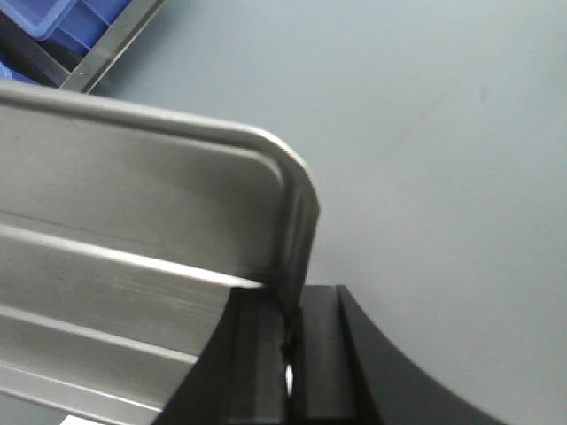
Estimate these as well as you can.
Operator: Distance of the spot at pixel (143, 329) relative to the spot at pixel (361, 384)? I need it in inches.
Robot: 3.5 inches
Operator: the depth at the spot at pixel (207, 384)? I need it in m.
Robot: 0.073 meters
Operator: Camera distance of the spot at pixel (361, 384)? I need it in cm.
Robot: 7.3 centimeters
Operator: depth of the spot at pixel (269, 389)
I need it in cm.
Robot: 7.5 centimeters
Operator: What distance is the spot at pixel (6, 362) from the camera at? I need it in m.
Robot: 0.173 meters
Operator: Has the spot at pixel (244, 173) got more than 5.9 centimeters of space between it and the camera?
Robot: yes
